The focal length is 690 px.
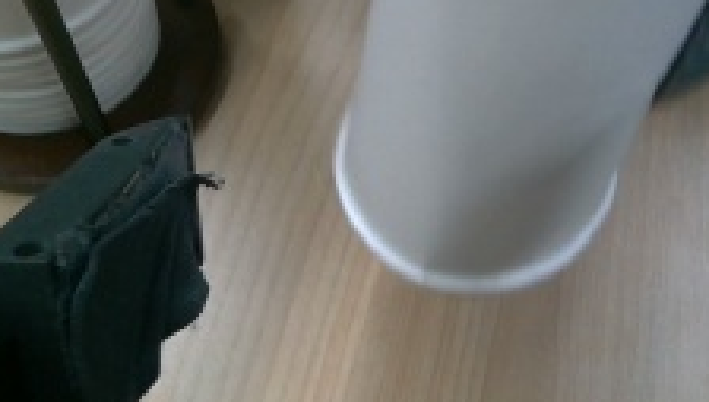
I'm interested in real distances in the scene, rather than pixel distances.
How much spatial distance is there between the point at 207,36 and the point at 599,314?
0.166 m

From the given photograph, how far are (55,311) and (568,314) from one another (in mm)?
188

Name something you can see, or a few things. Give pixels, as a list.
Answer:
- cup [520,36]

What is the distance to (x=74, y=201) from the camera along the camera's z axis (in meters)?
0.077

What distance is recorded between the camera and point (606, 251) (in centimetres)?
23.6

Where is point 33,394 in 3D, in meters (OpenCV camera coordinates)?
(-0.032, 0.019, 0.072)

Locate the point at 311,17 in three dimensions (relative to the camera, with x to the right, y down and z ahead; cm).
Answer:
(-1.7, -7.2, 26.6)

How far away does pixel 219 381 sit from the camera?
210 mm

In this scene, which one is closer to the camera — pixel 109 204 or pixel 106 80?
pixel 109 204

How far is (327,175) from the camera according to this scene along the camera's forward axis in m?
0.239

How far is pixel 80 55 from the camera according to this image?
199 millimetres

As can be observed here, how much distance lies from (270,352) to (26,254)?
5.91 inches

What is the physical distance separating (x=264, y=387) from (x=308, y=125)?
0.091m

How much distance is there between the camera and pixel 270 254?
227 millimetres

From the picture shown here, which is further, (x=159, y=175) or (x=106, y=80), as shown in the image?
(x=106, y=80)

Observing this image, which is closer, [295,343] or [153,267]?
[153,267]

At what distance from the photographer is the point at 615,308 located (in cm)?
22.8

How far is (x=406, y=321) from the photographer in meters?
0.221
